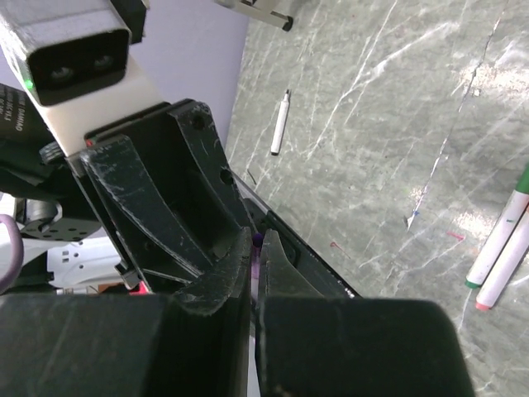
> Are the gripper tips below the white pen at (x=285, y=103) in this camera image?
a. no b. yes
b
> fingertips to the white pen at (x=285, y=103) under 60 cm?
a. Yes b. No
a
